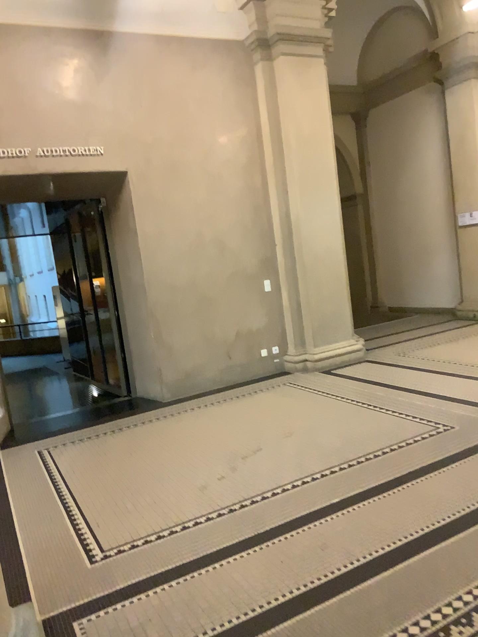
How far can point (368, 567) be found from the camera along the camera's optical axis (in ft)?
8.34

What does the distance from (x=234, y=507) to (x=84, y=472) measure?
60.7 inches

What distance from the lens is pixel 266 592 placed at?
2447 mm

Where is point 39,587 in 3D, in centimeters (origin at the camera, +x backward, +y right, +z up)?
(-273, -102, -142)

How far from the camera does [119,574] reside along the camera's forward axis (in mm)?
2771

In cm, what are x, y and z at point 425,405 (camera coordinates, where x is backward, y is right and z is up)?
(-482, 171, -86)

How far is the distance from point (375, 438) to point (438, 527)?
141 cm

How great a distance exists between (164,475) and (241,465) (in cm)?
60

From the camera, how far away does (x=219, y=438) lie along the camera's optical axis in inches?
188

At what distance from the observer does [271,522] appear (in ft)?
10.2

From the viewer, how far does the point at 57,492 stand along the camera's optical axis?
3.95m

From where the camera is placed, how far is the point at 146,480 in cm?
400

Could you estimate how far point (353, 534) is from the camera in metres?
2.85

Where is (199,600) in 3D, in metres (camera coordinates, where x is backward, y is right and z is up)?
(-2.46, -0.18, -1.34)

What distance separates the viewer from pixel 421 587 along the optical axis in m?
2.34
